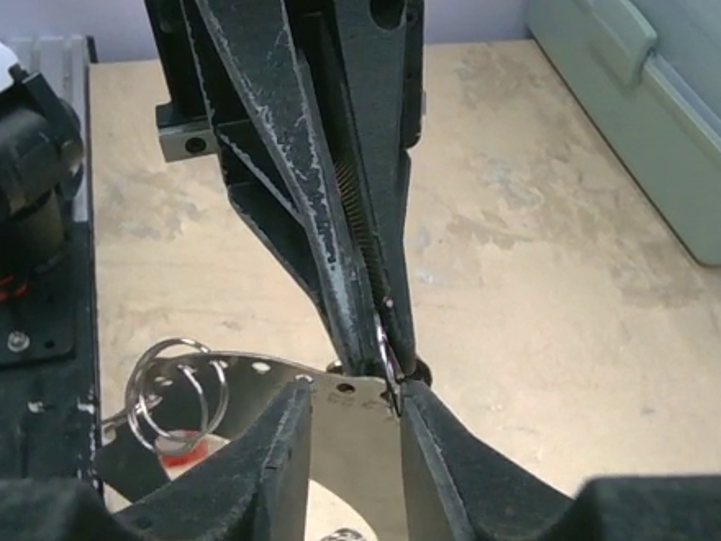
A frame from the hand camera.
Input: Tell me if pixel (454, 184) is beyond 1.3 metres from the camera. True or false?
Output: false
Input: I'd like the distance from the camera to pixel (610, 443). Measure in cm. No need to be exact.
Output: I'd estimate 49 centimetres.
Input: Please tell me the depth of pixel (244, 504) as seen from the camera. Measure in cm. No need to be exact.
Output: Its depth is about 8 centimetres.
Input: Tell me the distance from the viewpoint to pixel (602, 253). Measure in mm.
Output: 609 millimetres.
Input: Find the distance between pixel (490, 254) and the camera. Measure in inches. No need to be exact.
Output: 23 inches or so.
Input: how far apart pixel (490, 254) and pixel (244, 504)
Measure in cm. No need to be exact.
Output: It's about 53 centimetres.
